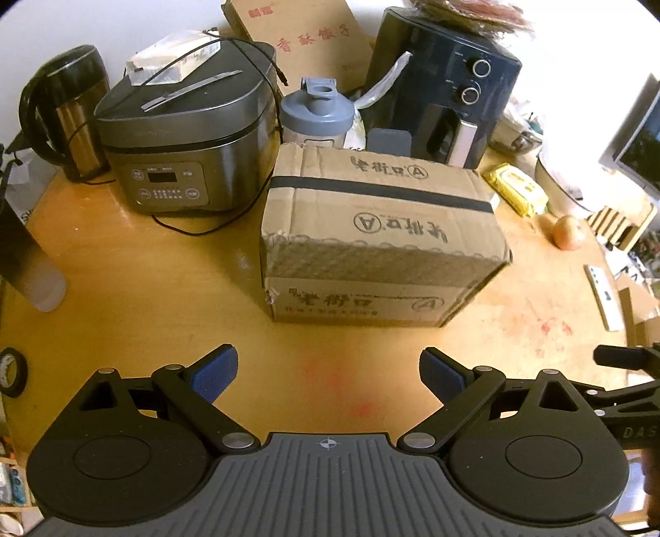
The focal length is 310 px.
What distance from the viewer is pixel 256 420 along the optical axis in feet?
0.967

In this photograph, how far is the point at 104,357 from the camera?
27.9 cm

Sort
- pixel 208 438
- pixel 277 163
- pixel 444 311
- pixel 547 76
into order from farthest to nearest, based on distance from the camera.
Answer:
pixel 547 76, pixel 444 311, pixel 277 163, pixel 208 438

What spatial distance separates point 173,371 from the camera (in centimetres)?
9.8

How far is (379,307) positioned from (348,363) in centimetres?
7.1

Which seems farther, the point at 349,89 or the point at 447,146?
the point at 349,89

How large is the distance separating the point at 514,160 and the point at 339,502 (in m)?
0.861

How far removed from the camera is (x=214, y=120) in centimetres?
26.0

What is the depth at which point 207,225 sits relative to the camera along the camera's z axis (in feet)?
1.272

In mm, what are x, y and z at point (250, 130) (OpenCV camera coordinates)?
(-97, -196, 303)

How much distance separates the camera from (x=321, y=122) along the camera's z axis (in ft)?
0.968

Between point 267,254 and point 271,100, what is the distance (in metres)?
0.243

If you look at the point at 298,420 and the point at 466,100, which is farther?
the point at 466,100

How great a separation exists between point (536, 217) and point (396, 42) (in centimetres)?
46.1

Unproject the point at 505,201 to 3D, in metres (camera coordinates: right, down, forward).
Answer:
(0.362, -0.222, 0.573)

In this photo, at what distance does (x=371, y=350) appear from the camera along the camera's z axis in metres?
0.355

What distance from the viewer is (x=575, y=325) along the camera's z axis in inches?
17.83

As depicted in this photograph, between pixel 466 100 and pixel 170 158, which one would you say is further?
pixel 466 100

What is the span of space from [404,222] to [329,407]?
0.200 meters

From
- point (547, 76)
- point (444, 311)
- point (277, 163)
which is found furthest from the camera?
point (547, 76)

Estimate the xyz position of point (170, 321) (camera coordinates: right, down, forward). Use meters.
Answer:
(-0.189, 0.020, 0.318)

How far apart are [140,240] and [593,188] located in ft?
2.836

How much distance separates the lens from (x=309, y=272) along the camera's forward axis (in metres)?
0.265
